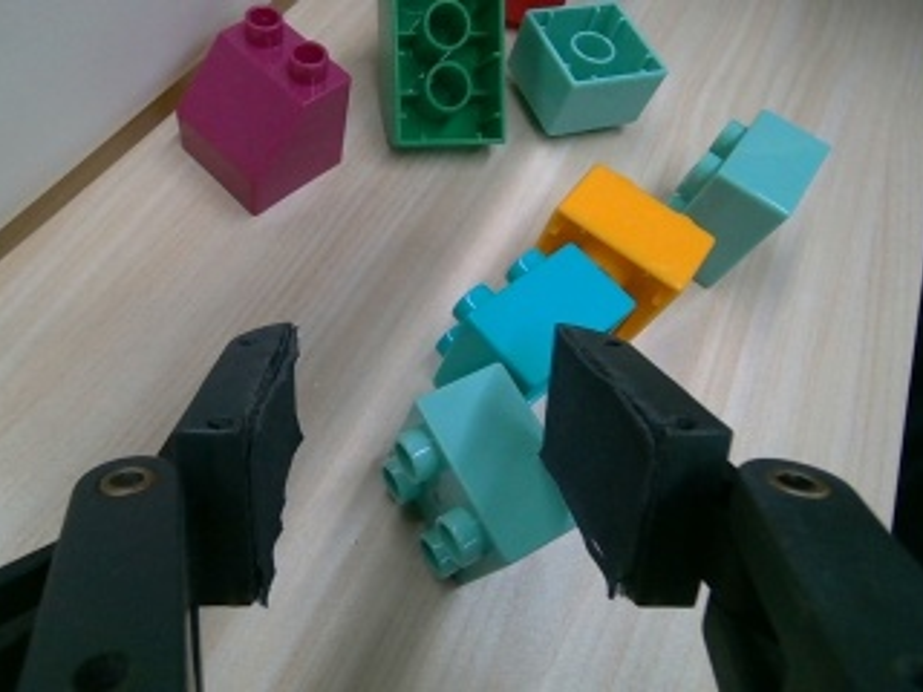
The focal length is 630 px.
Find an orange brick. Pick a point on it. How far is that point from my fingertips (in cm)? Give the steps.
Where the fingertips would meet: at (425, 388), depth ≈ 11.4 cm
Orange brick: at (627, 243), depth ≈ 13.4 cm
Forward = object depth − fingertip depth = 13.4 − 11.4 = 2.0 cm
Right of the fingertips ≈ 4.5 cm
Down from the fingertips ≈ -3.0 cm
Total distance = √(forward² + right² + down²) = √(2.0² + 4.5² + (-3.0)²) = 5.8 cm
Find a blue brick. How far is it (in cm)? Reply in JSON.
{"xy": [537, 318], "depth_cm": 12.3}
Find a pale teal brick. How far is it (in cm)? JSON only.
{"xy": [483, 471], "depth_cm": 10.8}
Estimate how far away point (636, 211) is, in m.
0.138
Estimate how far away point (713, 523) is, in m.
0.069
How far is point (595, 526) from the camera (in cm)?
8.0
